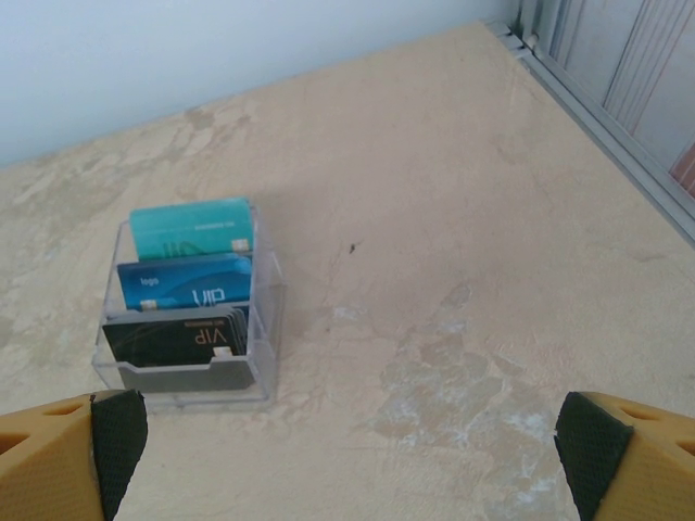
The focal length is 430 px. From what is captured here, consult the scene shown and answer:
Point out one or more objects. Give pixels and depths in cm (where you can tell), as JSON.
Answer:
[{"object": "credit cards", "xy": [190, 282], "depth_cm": 27.6}, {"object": "clear tiered stand", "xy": [266, 327]}]

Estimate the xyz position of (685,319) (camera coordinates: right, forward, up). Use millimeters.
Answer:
(210, 261, -38)

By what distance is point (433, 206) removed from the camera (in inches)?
13.45

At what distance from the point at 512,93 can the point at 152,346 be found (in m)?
0.37

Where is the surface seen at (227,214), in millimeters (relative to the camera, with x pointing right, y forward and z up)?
(-77, 281, 29)

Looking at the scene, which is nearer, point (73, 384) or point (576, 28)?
point (73, 384)

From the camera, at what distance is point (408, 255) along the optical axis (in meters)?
0.32

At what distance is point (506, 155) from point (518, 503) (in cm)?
25.8

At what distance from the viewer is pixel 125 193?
1.358 feet

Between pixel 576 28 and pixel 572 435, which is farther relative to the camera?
pixel 576 28

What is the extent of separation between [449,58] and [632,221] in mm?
253

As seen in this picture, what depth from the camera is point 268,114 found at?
1.462 feet

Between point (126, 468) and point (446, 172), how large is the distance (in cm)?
32.3

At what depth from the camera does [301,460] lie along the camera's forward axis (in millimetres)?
253

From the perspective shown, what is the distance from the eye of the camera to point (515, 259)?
303mm

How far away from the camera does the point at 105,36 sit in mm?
435

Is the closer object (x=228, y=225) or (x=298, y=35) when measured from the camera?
(x=228, y=225)

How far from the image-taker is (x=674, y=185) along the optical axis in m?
0.33
